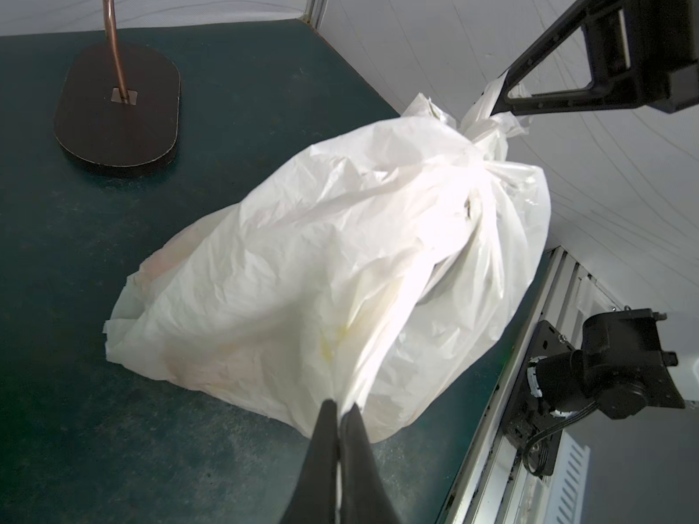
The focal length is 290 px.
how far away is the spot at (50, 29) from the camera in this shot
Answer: Around 367mm.
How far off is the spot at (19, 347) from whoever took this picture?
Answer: Around 221mm.
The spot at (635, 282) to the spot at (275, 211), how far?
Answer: Around 696mm.
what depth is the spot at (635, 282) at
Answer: Around 557mm.
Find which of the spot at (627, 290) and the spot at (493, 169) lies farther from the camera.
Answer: The spot at (627, 290).
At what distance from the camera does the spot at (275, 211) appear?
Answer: Around 129mm.
